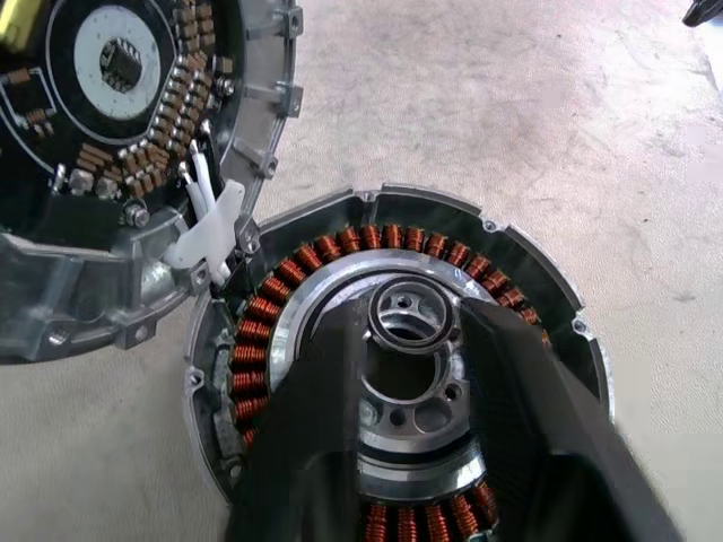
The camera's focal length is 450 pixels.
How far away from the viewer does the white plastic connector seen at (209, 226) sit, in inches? 3.7 in.
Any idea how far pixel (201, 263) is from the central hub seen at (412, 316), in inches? 2.1 in.
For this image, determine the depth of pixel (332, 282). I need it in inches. 4.7 in.
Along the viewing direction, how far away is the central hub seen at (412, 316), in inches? 4.6 in.
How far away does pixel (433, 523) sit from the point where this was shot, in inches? 3.7 in.
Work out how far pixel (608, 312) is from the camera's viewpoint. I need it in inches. 6.1 in.
